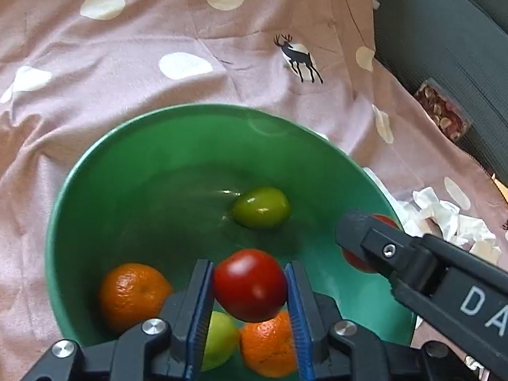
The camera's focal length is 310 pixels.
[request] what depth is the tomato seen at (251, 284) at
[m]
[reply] ~0.105 m
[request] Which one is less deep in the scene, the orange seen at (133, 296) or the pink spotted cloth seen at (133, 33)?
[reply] the orange
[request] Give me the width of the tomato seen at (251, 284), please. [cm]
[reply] ~2.7 cm
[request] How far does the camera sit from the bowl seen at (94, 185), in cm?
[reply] ~15.3 cm
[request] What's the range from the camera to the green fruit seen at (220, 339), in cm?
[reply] ~15.3 cm
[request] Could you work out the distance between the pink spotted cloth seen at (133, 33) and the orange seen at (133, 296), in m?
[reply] ~0.361 m
